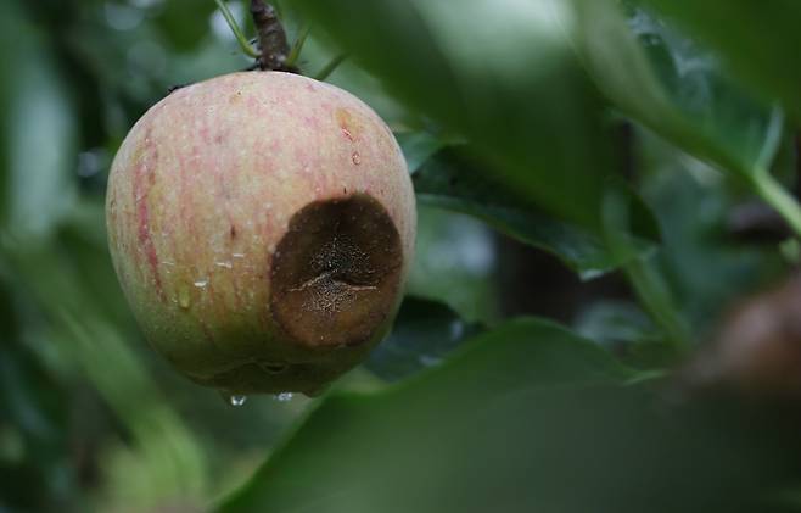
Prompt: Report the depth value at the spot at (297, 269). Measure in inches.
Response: It's 15.1in away.

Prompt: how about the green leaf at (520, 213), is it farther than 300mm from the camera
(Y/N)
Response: Y

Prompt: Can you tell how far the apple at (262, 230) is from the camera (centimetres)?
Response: Looks like 37.4cm.

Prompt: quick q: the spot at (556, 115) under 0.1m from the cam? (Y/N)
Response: N

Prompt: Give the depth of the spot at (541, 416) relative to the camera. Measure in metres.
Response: Roughly 0.272m from the viewpoint.

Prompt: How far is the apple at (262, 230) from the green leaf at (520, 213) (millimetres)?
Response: My estimate is 125mm.

